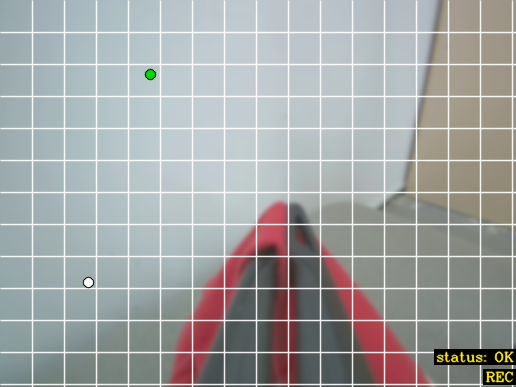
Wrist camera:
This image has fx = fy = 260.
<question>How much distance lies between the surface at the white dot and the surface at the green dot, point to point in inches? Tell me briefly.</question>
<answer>My estimate is 14.1 inches.</answer>
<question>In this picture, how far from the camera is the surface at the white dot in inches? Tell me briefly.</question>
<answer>Looks like 17.8 inches.</answer>
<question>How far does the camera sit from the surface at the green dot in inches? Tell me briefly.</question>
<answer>It's 16.8 inches away.</answer>
